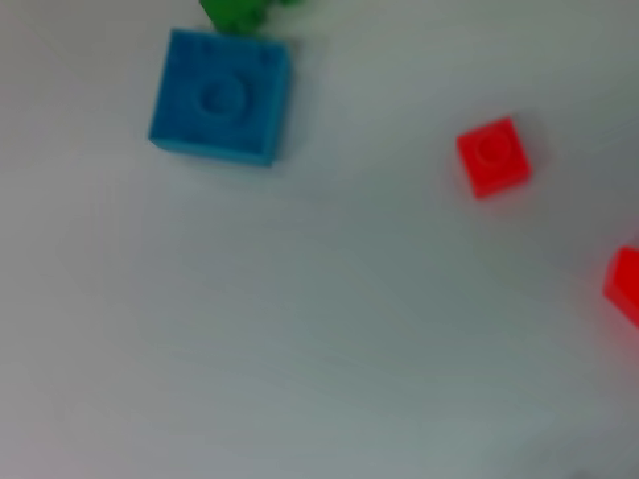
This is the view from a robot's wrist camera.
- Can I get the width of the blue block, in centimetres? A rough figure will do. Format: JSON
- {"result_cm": 3}
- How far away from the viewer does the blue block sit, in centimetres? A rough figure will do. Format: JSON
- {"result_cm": 22}
